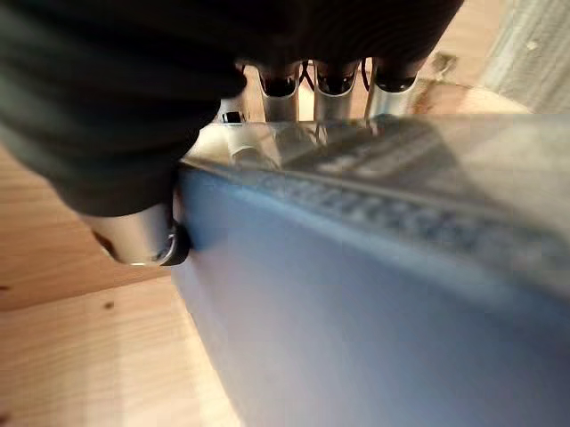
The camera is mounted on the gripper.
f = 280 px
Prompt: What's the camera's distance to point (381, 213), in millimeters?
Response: 45 millimeters

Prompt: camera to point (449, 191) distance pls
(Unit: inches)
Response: 1.9 inches

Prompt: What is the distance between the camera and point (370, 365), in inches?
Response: 2.0 inches

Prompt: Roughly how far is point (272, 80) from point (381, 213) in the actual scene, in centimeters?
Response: 10.7 centimeters

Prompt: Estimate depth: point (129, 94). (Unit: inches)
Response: 2.0 inches

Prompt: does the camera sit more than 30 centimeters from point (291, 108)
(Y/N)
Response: N

